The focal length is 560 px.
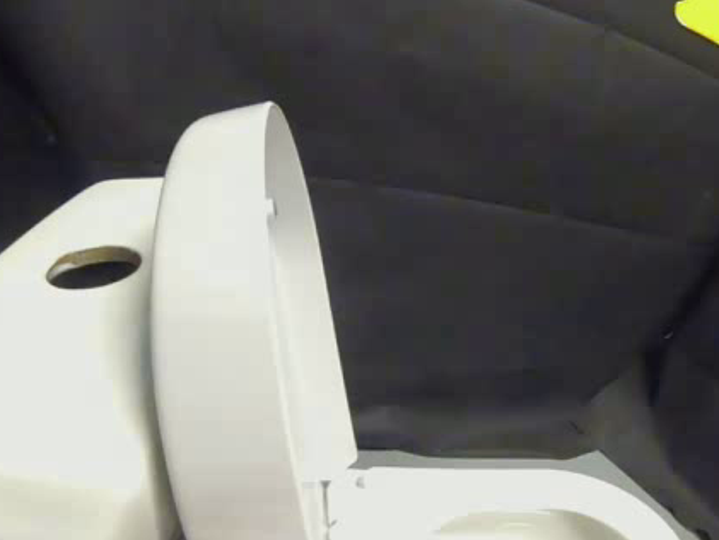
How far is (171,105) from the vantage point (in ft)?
2.239

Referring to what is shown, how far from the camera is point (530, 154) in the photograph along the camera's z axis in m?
0.818

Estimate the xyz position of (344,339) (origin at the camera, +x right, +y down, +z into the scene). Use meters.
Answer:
(-0.025, 0.131, 0.921)

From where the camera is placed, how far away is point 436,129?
0.773 metres

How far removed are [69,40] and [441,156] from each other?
1.797 feet

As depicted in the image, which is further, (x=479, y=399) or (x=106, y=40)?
(x=479, y=399)

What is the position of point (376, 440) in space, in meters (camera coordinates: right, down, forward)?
(0.037, 0.377, 1.043)

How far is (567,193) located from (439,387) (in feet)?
1.532

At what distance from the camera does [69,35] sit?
1.976 feet

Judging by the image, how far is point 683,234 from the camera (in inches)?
37.72

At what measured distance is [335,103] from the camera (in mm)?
727

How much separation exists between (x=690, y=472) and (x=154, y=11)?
1407mm

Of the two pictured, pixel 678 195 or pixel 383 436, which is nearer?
pixel 678 195

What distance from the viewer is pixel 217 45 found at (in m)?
0.658

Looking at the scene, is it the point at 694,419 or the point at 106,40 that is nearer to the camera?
the point at 106,40

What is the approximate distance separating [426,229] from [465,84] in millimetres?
258

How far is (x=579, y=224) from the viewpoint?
2.951 feet
